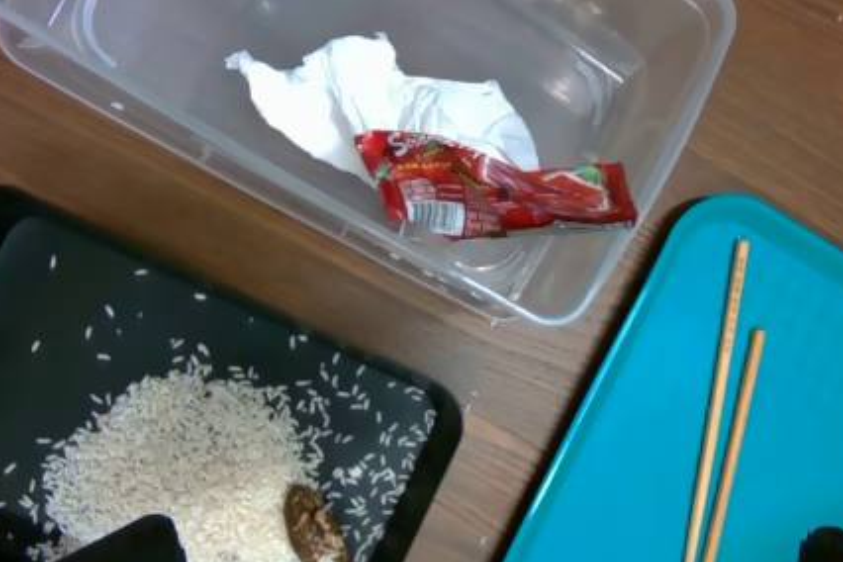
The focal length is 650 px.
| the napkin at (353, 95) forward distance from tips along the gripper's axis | 0.265m |
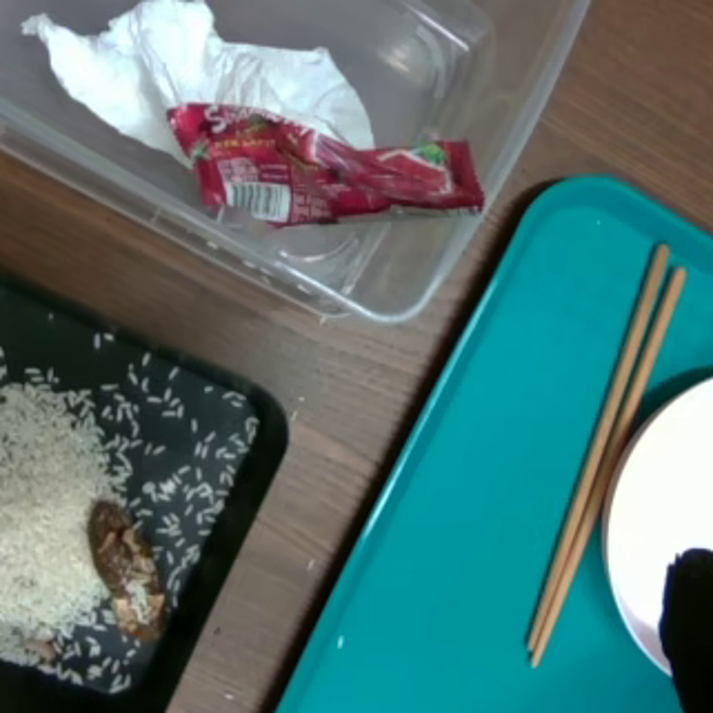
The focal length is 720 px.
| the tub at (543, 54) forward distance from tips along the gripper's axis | 0.251m |
